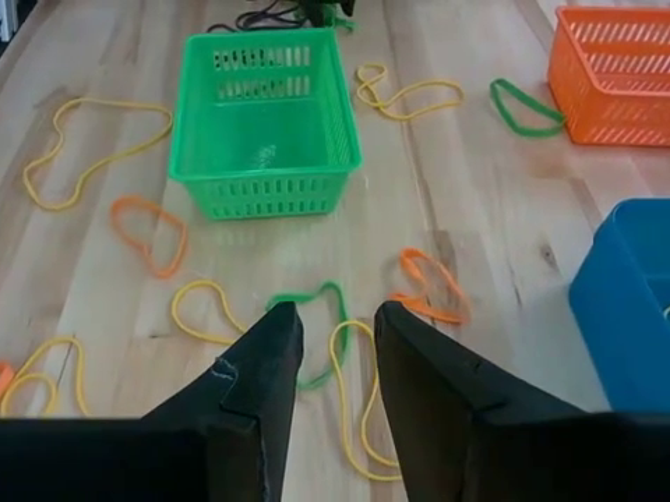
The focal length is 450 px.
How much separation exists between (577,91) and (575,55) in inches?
1.05

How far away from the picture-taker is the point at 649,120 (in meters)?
0.338

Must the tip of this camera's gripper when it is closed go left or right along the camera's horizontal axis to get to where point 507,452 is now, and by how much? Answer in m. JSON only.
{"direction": "right", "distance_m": 0.018}

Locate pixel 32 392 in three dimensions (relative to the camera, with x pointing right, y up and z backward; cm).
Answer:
(-16.3, -7.7, -23.3)

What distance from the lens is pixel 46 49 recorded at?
0.412 m

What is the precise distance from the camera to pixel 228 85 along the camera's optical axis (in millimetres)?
364

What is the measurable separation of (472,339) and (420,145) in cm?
16.1

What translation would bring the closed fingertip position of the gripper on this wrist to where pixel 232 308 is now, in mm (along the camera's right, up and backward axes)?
(-64, -17, -160)

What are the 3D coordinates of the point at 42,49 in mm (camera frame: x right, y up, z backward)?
(-281, 194, -411)

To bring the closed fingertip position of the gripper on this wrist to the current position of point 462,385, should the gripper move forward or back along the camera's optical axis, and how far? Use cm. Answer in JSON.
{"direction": "back", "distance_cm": 4.1}

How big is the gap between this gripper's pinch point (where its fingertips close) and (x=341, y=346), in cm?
15.5

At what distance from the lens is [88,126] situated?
1.162 feet

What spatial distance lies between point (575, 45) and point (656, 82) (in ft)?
0.398

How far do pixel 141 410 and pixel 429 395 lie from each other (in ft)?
0.670

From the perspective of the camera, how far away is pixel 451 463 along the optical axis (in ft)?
0.227

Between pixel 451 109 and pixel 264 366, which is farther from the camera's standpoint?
pixel 451 109

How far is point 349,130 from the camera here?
0.934ft

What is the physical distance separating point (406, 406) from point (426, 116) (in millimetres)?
330

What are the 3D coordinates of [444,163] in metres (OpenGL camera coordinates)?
(0.081, 0.066, -0.348)

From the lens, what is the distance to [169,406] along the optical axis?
0.195ft

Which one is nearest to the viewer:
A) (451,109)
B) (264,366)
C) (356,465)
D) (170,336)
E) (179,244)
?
(264,366)

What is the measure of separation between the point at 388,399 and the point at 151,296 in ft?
0.702

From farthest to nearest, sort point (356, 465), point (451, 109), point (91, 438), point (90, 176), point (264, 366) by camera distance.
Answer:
1. point (451, 109)
2. point (90, 176)
3. point (356, 465)
4. point (264, 366)
5. point (91, 438)

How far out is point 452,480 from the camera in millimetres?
69

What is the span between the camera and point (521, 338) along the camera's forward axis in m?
0.270

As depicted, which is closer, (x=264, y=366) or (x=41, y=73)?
(x=264, y=366)
